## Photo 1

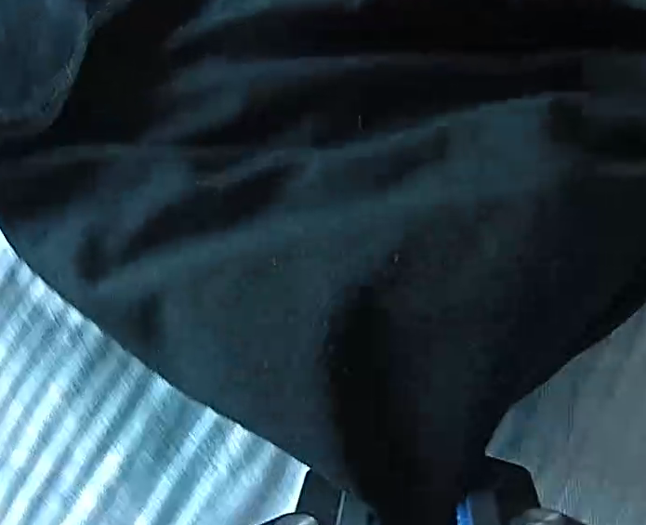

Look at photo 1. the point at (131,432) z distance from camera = 20.0 centimeters
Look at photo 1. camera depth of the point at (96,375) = 21.0 centimeters
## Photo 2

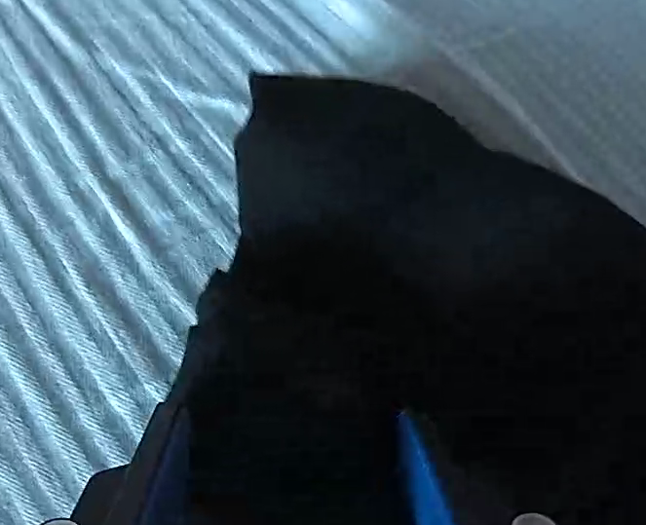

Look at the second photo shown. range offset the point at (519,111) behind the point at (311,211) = 2.6 centimeters
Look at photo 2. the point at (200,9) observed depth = 17.1 centimeters
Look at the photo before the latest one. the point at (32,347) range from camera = 21.7 centimeters
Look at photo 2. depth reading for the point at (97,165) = 14.7 centimeters
